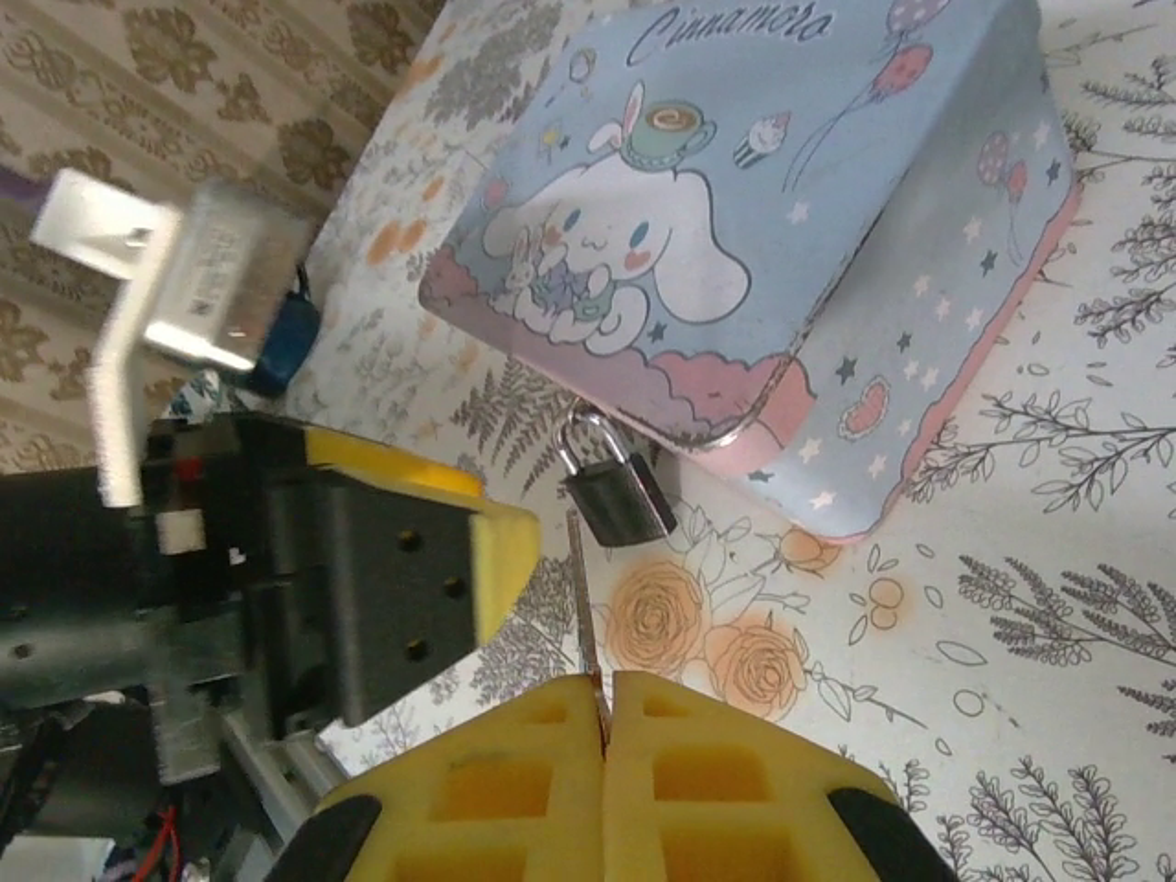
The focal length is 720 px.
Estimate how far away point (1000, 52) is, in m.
0.15
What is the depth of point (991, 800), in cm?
15.5
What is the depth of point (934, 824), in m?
0.16
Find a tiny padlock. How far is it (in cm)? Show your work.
Pixel: (621, 504)
Edges: (573, 497), (642, 457)
Span in the image = √((642 − 573)² + (497 − 457)²) = 80 px
Real span ≈ 2.7 cm
Depth = focal length × real span ÷ span in the image = 720 × 2.7 ÷ 80 = 24.3 cm
